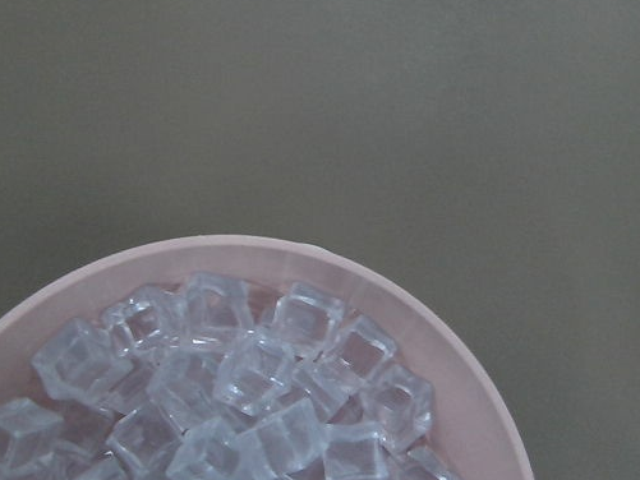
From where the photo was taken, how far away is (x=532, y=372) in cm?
30.2

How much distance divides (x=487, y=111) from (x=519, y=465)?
20.1 centimetres

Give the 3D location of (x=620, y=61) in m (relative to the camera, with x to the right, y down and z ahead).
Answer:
(0.175, -0.104, 0.346)

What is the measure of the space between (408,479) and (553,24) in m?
0.267

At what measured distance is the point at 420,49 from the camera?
1.085 ft

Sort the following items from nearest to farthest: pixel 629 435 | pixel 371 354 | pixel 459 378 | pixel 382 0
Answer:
pixel 459 378, pixel 371 354, pixel 629 435, pixel 382 0

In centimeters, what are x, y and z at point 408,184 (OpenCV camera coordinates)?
(4.6, -2.9, 31.4)

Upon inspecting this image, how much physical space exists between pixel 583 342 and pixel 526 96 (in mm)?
138

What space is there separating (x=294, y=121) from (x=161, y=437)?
0.169 m

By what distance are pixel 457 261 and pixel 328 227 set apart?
7.0 centimetres

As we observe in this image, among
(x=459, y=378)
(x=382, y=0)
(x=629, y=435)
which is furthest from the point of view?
(x=382, y=0)

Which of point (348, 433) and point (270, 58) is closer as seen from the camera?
point (348, 433)

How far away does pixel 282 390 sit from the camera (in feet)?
0.722

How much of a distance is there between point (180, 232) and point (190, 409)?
10.1 cm

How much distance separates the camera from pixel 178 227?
11.57 inches

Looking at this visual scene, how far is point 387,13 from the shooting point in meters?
0.332

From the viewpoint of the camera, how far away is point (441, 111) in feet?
1.065

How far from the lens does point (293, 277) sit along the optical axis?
218mm

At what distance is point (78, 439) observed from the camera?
0.715 feet

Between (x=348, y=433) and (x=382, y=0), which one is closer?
(x=348, y=433)

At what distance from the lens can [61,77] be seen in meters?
0.302

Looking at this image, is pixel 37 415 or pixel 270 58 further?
pixel 270 58

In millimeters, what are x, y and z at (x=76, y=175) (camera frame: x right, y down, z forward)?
(-120, -32, 293)
